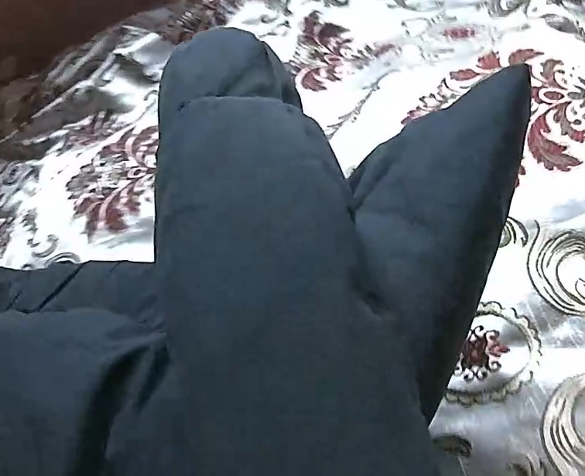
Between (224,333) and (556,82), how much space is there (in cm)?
33.9

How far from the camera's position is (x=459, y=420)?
239 millimetres

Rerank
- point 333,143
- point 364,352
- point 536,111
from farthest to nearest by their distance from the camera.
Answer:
point 333,143 > point 536,111 > point 364,352

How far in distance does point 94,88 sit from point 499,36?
689 mm

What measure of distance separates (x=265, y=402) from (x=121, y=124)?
29.64 inches

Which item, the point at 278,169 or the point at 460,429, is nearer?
the point at 278,169

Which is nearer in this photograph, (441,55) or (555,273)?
(555,273)

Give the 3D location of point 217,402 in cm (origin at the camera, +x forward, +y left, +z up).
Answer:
(7.5, 1.3, -2.7)

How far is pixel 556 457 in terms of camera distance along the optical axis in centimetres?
20.2

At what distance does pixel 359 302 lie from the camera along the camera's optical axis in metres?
0.085

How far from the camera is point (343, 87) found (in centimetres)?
48.7

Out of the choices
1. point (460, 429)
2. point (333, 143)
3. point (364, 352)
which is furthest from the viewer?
point (333, 143)

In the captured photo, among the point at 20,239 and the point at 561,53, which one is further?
the point at 20,239

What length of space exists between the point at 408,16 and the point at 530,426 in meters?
0.507

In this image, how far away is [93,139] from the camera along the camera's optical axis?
0.742 meters

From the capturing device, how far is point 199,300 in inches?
3.34

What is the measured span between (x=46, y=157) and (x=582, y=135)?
2.817 feet

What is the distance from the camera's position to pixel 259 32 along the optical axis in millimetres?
638

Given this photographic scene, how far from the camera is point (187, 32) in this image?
0.716 meters

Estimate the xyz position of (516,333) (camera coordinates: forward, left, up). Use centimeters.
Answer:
(24.7, -12.7, -5.3)

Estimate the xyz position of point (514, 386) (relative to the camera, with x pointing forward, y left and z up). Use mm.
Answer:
(233, -121, -80)

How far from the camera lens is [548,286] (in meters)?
0.250
